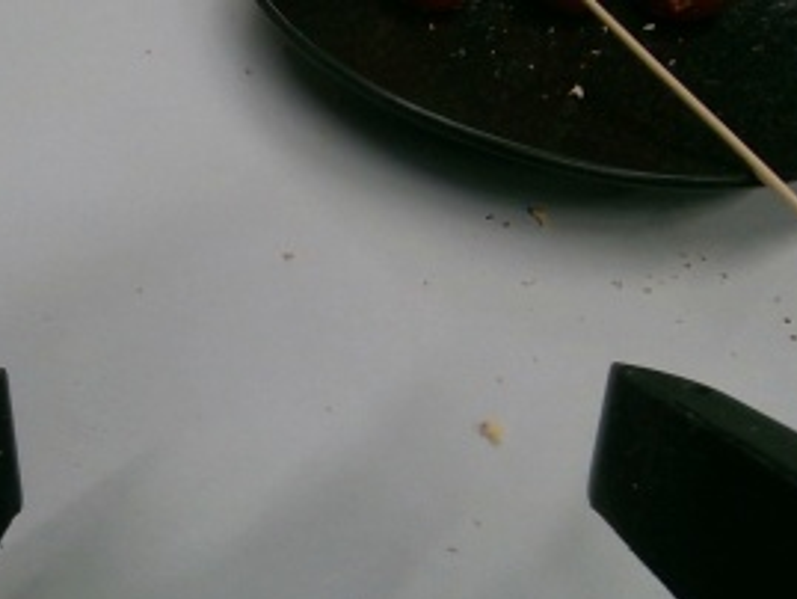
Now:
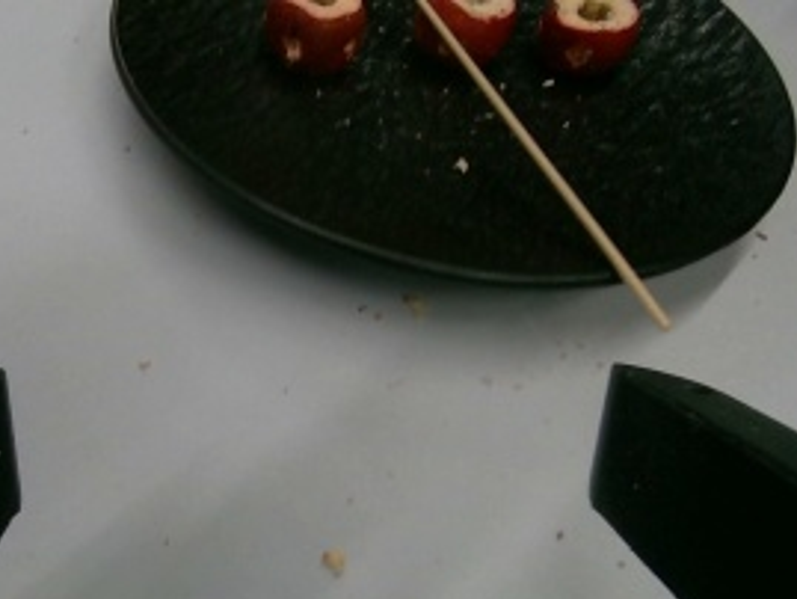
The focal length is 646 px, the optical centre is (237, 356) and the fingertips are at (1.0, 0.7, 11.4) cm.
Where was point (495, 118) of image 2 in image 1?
[605, 51]
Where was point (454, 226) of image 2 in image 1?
[581, 138]
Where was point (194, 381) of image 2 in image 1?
[336, 273]
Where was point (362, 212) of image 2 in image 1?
[493, 121]
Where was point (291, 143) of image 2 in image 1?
[414, 65]
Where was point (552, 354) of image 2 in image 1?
[676, 263]
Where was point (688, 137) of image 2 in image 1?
[796, 73]
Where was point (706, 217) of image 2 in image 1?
out of view
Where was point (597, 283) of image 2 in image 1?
[735, 185]
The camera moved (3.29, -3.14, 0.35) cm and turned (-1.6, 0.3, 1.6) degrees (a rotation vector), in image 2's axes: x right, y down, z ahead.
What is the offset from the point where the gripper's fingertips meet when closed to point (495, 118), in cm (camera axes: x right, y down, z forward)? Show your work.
Same point in image 1: (605, 51)
Lens distortion: small
Corrected for the turn = (605, 51) rotated by (1.6, -0.3, -1.6) degrees = (597, 19)
Shift in x = 597 − 495 = 102 px
Pixels from centre = 597 − 237 = 360 px
Depth = (focal length × move right − pixels from centre × move ahead) / shift = (646 × 3.29 − 360 × 0.35) / 102 = (2125.34 − 126) / 102 = 1999.34 / 102 = 19.6 cm
Right of the camera = (x − centre x) × depth / focal length = (495 − 237) × 19.6 / 646 = 7.8 cm
Down from the camera = (y − centre y) × depth / focal length = (118 − 356) × 19.6 / 646 = -7.2 cm
Offset = (right, down, depth) − fingertips = (7.8, -7.2, 19.6) − (1.0, 0.7, 11.4) = (6.8, -7.9, 8.2) cm
Between the fingers? no
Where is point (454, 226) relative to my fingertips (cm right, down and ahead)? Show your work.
Same point in image 1: (581, 138)
Lens distortion: small
Corrected for the turn = (581, 138) rotated by (1.6, -0.3, -1.6) degrees = (574, 109)
Shift in x = 574 − 454 = 120 px
Pixels from centre = 574 − 237 = 337 px
Depth = (focal length × move right − pixels from centre × move ahead) / shift = (646 × 3.29 − 337 × 0.35) / 120 = (2125.34 − 117.95) / 120 = 2007.39 / 120 = 16.7 cm
Right of the camera = (x − centre x) × depth / focal length = (454 − 237) × 16.7 / 646 = 5.6 cm
Down from the camera = (y − centre y) × depth / focal length = (226 − 356) × 16.7 / 646 = -3.4 cm
Offset = (right, down, depth) − fingertips = (5.6, -3.4, 16.7) − (1.0, 0.7, 11.4) = (4.6, -4.1, 5.3) cm
Between the fingers? no
